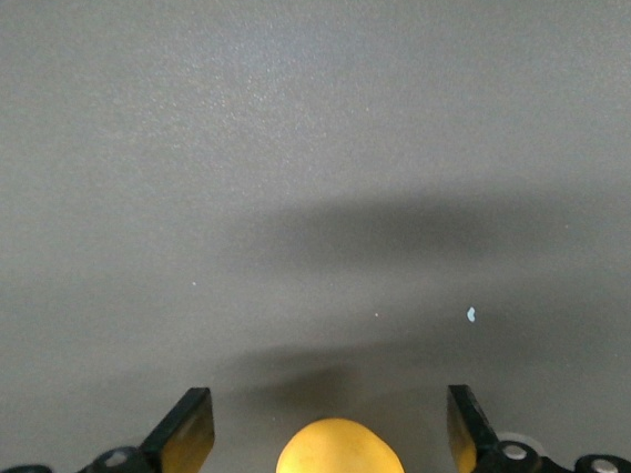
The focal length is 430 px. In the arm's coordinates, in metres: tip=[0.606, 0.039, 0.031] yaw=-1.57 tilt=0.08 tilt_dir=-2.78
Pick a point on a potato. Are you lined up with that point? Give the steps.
Potato: at (338, 472)
Where the gripper would land: (334, 375)
Error right in the image ≈ 0.003 m
Error up in the image ≈ -0.022 m
Image right, in the arm's axes = (cos(yaw), sin(yaw)) = (cos(-1.57), sin(-1.57)) = (0.001, -1.000)
Image up, in the arm's axes = (-sin(yaw), cos(yaw)) = (1.000, 0.001)
Move = error right * image right + error up * image up = 0.003 * (0.001, -1.000) + (-0.022) * (1.000, 0.001) = (-0.022, -0.003) m
Target = tip + move = (0.606, 0.039) + (-0.022, -0.003) = (0.584, 0.036) m
Length of the move = sqrt((-0.022)^2 + (-0.003)^2) = 0.022 m
Lined up (within 0.02 m)? 0.022 >= 0.02, so no
